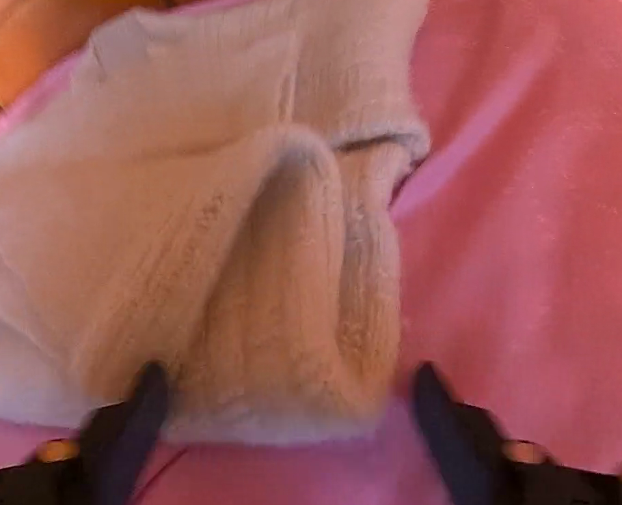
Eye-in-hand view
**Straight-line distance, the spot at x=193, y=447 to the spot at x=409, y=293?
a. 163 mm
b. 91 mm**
b

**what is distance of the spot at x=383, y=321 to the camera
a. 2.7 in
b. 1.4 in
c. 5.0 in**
c

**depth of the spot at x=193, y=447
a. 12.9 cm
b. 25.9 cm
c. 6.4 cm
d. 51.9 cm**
a

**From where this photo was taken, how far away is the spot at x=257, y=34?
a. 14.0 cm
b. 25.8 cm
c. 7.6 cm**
b

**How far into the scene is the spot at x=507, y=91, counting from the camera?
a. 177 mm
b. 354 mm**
a

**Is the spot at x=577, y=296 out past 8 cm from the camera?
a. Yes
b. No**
a

